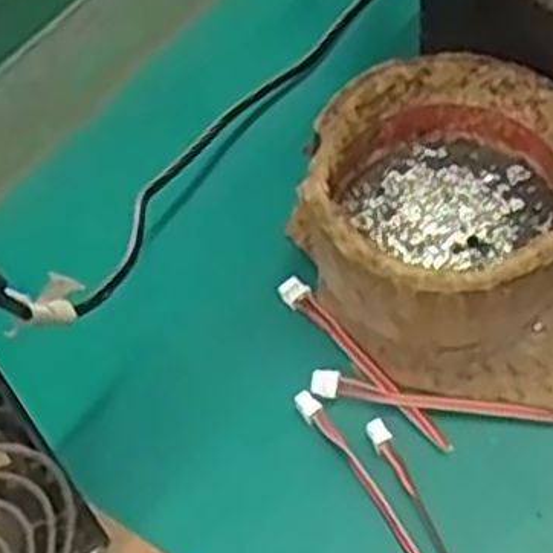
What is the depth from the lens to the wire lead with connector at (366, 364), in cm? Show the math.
Edges: (283, 281), (452, 450)
True size across the view ≈ 7.3 cm
Apparent size = √((452 − 283)² + (450 − 281)²) = 239 px
Focal length ≈ 1030 px
Distance = focal length × true size / apparent size = 1030 × 7.3 / 239 = 31.5 cm
